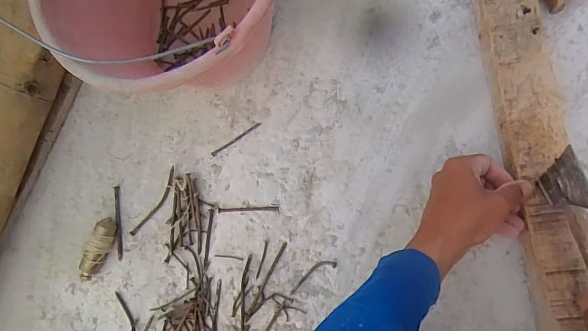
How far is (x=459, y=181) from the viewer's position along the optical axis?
37.8 cm

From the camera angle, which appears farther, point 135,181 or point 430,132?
point 135,181

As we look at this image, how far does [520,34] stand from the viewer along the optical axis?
0.42 m

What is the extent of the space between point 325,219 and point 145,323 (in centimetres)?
26.0

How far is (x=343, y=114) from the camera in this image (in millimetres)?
480

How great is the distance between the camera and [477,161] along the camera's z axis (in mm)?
396

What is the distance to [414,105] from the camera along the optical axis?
0.46m

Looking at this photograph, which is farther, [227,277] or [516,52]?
[227,277]

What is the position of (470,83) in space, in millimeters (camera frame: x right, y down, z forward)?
(208, -96, 458)

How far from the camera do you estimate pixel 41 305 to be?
20.07 inches

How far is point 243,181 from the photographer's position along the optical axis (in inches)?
19.15

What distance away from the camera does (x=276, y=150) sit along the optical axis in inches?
19.06

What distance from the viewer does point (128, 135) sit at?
51.6cm

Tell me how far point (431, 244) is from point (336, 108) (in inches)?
8.32

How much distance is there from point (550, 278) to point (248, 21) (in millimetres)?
384

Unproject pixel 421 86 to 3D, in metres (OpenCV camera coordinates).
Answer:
(0.152, -0.095, 0.465)

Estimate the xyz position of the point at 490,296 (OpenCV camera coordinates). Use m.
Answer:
(0.217, 0.145, 0.431)

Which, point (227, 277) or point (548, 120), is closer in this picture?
point (548, 120)

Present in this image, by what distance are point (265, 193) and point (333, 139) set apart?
0.11 meters

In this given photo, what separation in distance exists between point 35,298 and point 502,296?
577 mm

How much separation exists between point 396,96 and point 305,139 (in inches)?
4.77
